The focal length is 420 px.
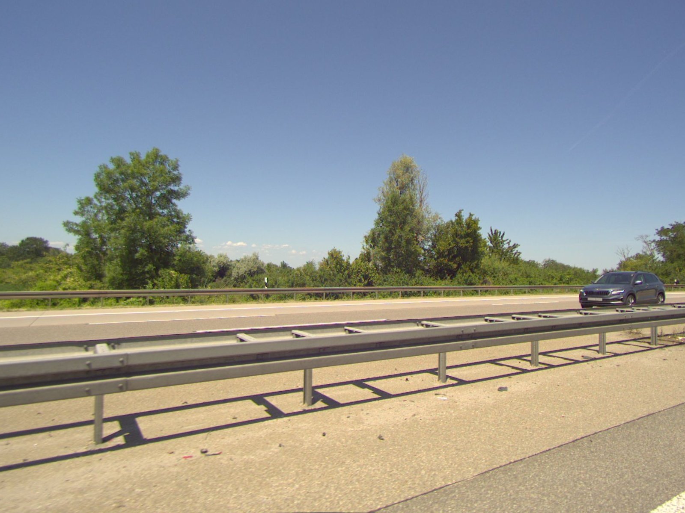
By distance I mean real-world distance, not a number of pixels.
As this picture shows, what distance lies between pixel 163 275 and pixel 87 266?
22.6 feet

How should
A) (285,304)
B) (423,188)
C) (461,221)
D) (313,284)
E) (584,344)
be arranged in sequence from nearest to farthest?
(584,344) < (285,304) < (313,284) < (461,221) < (423,188)

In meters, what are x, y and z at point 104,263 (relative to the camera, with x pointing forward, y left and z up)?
(24.71, 14.22, -0.43)

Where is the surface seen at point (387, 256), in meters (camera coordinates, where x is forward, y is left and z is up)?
(33.08, -3.47, 0.00)

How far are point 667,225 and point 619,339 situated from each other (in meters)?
74.7

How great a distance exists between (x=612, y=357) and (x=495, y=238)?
44358 millimetres

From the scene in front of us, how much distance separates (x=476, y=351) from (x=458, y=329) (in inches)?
100

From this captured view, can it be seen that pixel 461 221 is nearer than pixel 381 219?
No

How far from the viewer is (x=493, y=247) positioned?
4766 centimetres

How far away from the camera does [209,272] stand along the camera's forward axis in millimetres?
28998

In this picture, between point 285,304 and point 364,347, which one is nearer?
point 364,347

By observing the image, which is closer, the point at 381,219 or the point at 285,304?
the point at 285,304

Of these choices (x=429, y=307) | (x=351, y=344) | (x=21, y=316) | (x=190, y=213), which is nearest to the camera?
(x=351, y=344)

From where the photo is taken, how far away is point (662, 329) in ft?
35.0

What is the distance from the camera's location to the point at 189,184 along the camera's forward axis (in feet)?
97.5

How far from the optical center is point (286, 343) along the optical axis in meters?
3.93

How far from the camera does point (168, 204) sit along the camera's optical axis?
2706 cm

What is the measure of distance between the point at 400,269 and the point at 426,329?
28184 millimetres

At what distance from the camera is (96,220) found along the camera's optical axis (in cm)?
2553

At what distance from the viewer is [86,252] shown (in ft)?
91.7

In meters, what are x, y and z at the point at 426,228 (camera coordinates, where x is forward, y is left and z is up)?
(38.01, -7.51, 2.42)

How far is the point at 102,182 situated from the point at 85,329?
17463 mm

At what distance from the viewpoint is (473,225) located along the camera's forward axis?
36.1m
